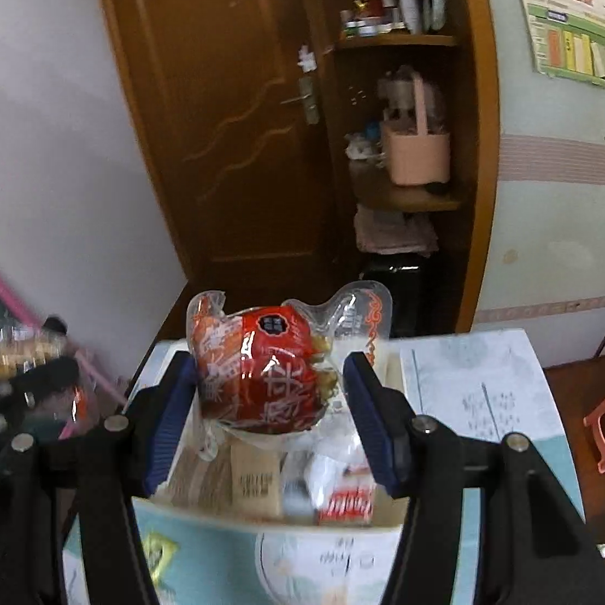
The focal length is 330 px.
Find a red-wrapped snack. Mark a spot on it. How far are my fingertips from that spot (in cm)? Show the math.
Where the fingertips would meet: pixel (272, 362), depth ≈ 12.9 cm
Red-wrapped snack: pixel (260, 379), depth ≈ 10.4 cm
Forward = object depth − fingertip depth = 10.4 − 12.9 = -2.5 cm
Right of the fingertips ≈ -0.4 cm
Down from the fingertips ≈ -0.1 cm
Total distance = √(forward² + right² + down²) = √((-2.5)² + (-0.4)² + (-0.1)²) = 2.5 cm
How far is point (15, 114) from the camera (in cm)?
73.4
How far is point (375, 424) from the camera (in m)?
0.082
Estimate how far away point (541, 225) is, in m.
0.674
